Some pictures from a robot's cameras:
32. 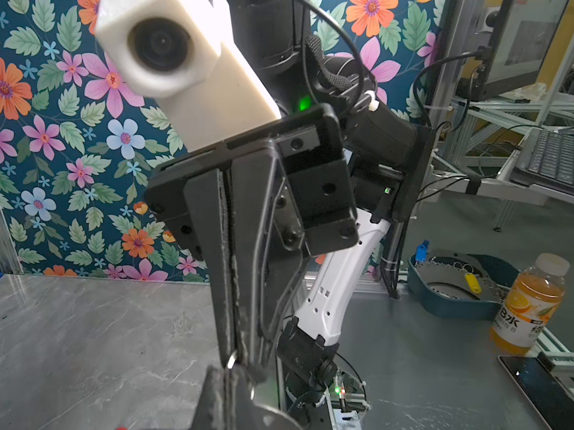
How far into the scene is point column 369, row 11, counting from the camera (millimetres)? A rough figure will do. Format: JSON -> {"result_mm": 603}
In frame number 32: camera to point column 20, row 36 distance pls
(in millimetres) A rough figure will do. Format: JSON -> {"result_mm": 526}
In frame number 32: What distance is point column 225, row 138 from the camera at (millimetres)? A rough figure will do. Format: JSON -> {"result_mm": 159}
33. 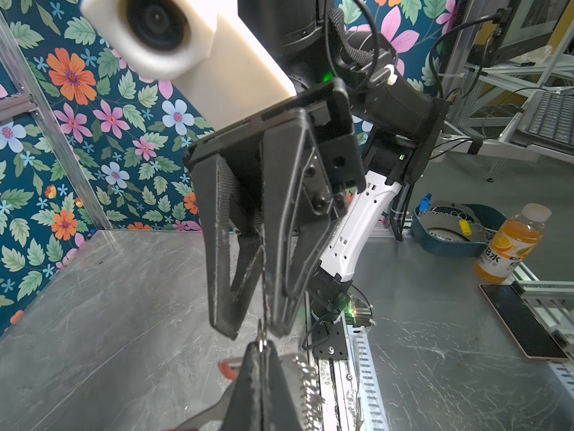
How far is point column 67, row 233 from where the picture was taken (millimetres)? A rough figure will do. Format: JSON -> {"result_mm": 693}
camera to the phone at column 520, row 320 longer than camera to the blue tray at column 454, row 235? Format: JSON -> {"result": false}
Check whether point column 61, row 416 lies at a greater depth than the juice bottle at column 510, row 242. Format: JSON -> {"result": false}
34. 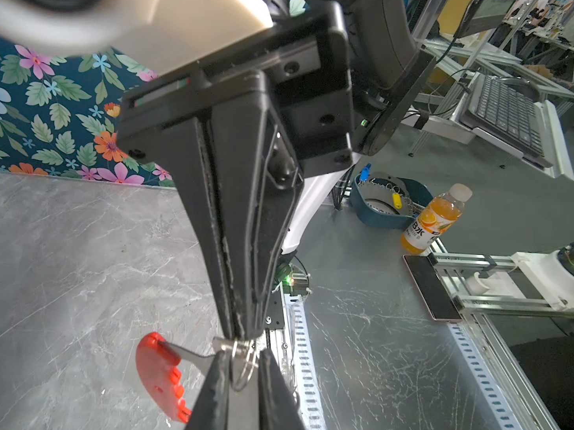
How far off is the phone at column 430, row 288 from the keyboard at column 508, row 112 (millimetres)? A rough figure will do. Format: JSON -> {"result_mm": 386}
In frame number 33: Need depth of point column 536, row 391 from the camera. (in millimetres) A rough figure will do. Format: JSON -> {"result_mm": 490}
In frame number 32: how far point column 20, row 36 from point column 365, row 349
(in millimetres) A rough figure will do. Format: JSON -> {"result_mm": 916}
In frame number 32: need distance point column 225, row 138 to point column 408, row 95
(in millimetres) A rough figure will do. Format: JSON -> {"result_mm": 621}
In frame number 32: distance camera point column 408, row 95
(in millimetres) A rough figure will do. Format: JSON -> {"result_mm": 685}
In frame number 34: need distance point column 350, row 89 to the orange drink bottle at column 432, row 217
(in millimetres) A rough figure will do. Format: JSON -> {"result_mm": 683}
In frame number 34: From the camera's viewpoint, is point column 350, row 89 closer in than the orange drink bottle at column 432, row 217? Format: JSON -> {"result": true}
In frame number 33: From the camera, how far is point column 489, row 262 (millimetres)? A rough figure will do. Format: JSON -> {"result_mm": 648}
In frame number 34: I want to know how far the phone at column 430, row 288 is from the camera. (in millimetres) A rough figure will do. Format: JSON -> {"result_mm": 714}
